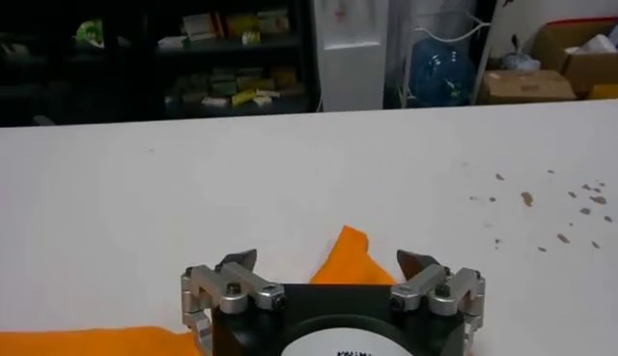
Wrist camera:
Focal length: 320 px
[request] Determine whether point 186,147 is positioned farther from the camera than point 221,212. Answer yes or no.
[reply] Yes.
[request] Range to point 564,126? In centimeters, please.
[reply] 33.8 cm.
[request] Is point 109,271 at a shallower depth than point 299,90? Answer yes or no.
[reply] Yes.
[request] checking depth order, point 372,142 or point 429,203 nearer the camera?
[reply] Point 429,203.
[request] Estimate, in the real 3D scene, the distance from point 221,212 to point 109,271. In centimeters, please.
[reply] 10.4 cm.
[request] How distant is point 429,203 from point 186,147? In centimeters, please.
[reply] 28.2 cm.
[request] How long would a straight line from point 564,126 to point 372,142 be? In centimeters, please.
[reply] 20.6 cm.
